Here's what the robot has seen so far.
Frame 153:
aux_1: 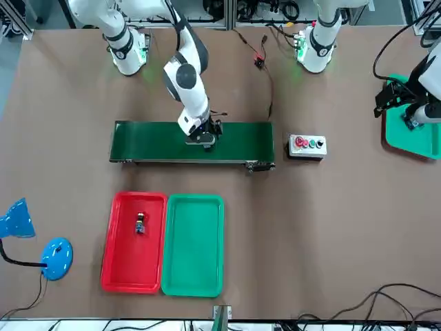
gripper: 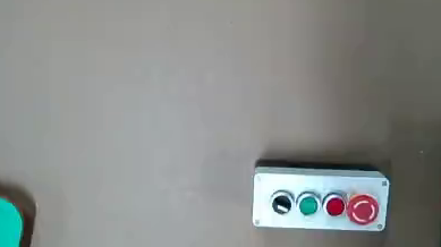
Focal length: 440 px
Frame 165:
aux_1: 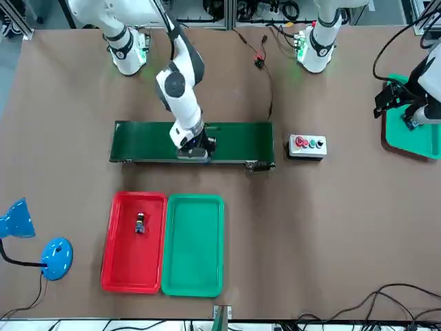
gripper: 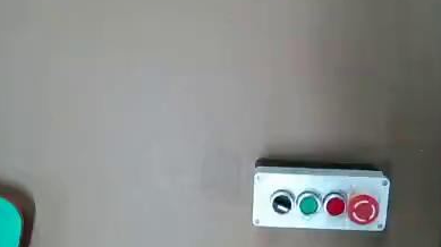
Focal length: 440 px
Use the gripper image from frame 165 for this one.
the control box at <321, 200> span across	79 millimeters.
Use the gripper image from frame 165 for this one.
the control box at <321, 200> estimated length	171 millimeters.
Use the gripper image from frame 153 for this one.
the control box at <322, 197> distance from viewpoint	554 millimeters.
